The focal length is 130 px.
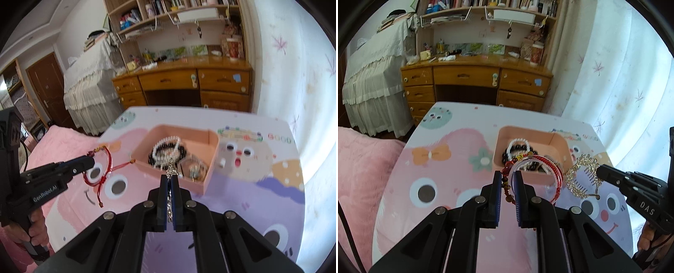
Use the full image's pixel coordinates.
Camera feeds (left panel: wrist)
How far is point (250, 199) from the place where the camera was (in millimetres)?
193

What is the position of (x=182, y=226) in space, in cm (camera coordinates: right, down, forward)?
(0.8, 4.9, 6.5)

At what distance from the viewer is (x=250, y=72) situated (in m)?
0.552

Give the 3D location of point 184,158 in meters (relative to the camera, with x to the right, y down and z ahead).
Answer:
(0.035, 0.031, 0.287)

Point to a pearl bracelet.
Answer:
(166,144)

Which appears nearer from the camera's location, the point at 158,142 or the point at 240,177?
the point at 240,177

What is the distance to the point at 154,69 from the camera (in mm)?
827

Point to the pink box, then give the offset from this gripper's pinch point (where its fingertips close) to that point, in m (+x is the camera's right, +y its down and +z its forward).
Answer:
(212,166), offset (0.082, 0.004, 0.101)

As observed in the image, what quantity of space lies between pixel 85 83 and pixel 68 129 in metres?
0.616

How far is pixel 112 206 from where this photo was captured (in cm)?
25.1

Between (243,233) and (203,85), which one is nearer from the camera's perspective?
(243,233)

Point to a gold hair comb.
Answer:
(171,168)

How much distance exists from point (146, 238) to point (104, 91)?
4.472 ft

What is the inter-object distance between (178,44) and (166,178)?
1411 mm

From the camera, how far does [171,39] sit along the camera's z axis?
39.92 inches

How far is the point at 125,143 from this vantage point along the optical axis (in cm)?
40.0

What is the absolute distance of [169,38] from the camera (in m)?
1.004

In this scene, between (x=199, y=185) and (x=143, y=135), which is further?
(x=143, y=135)

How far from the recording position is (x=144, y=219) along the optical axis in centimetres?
6.6

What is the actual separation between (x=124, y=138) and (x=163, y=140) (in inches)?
6.31
